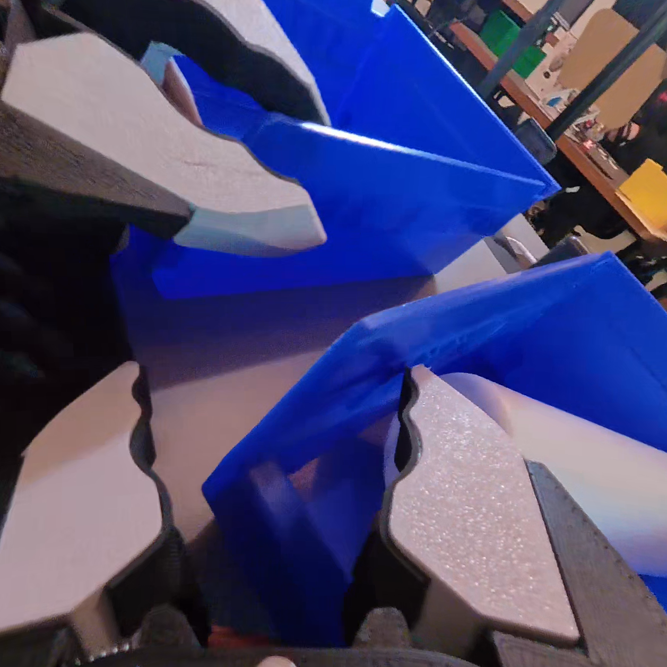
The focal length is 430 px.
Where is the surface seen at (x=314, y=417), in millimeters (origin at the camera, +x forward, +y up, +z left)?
(126, -27, 7)

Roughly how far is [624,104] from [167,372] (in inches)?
79.64

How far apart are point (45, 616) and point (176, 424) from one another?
0.383 feet

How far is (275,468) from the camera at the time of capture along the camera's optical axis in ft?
0.403

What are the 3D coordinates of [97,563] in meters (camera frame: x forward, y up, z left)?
(0.058, -0.037, 0.037)

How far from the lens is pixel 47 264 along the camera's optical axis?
0.152 metres

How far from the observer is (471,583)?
0.211 ft

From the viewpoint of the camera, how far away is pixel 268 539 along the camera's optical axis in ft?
0.378

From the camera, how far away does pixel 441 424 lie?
10.1 cm

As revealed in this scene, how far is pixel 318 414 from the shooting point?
0.125 meters

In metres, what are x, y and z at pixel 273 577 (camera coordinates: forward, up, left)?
(0.117, -0.074, 0.018)

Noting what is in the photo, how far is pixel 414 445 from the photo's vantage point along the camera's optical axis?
0.094 m

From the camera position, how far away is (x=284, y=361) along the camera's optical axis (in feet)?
0.734

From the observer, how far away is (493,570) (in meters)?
0.067
